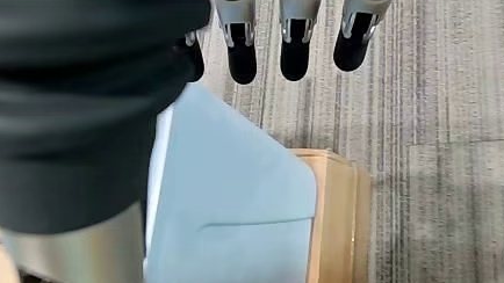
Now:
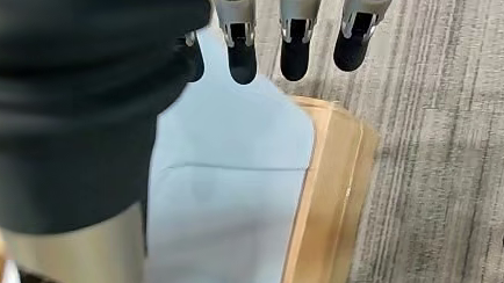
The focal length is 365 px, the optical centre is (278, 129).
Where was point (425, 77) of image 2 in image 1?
[403, 117]
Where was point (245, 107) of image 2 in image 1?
[250, 157]
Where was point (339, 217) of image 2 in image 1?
[349, 262]
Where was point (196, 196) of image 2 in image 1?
[221, 247]
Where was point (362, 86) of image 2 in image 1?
[347, 132]
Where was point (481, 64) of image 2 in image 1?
[450, 100]
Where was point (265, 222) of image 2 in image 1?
[282, 270]
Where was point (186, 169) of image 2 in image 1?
[210, 221]
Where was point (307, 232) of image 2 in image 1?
[322, 278]
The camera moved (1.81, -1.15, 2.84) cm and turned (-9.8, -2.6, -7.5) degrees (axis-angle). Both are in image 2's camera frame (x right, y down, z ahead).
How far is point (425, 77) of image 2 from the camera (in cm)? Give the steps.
Same point in image 1: (403, 117)
Lens distortion: small
Without the rotation = (403, 117) rotated by (9.8, 2.6, 7.5) degrees = (429, 71)
Disparity in y = 71 − 77 = -6 px, too small to triangulate
Estimated depth ≈ 52.4 cm
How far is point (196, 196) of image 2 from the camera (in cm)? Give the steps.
Same point in image 1: (221, 247)
Lens distortion: small
Without the rotation = (221, 247) rotated by (9.8, 2.6, 7.5) degrees = (229, 174)
Disparity in x = 229 − 196 = 33 px
Pixels from centre = 229 − 278 = -49 px
Depth = (focal length × move right − pixels from centre × move ahead) ÷ disparity = (365 × 1.81 − (-49) × 2.84) ÷ 33 = (660.65 − (-139.16)) ÷ 33 = 799.81 ÷ 33 = 24.2 cm
